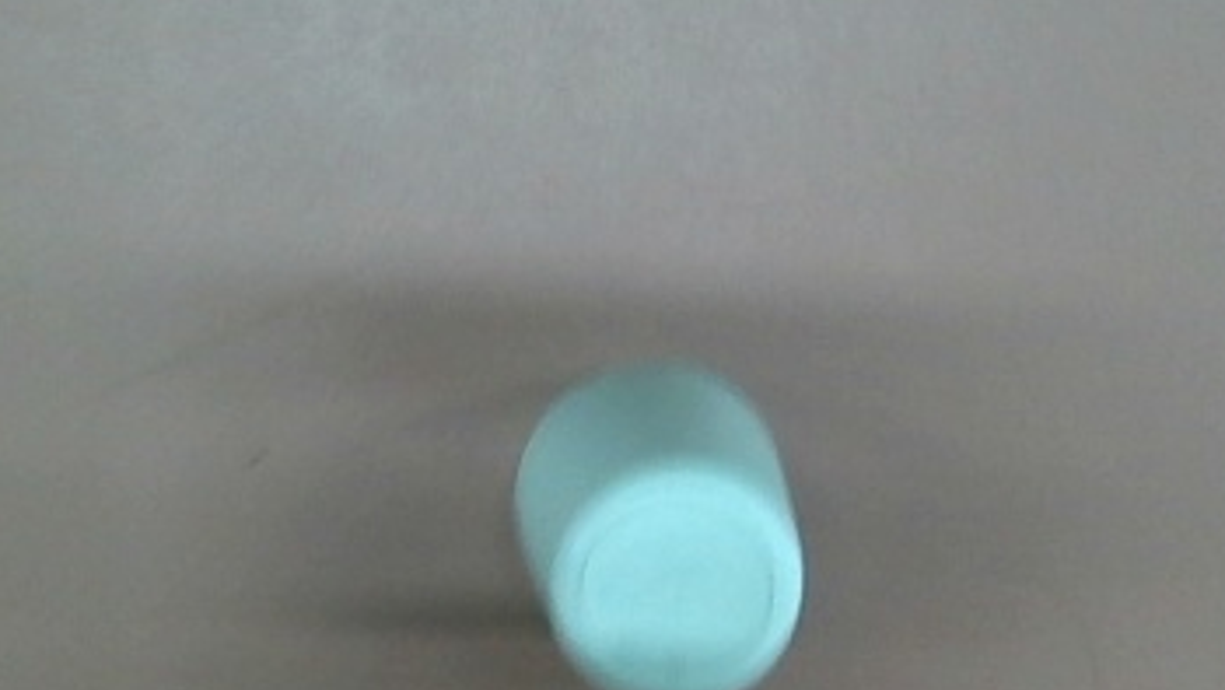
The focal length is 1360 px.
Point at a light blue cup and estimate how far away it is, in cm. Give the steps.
Pixel: (649, 495)
Endpoints: (537, 580), (790, 496)
Span in pixels = √((790 - 537)² + (580 - 496)²) = 267 px
True span ≈ 5.9 cm
Distance = focal length × true span / span in pixels = 1360 × 5.9 / 267 = 30.1 cm
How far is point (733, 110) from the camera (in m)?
0.35
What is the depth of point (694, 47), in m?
0.35
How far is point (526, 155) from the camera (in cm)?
35.2
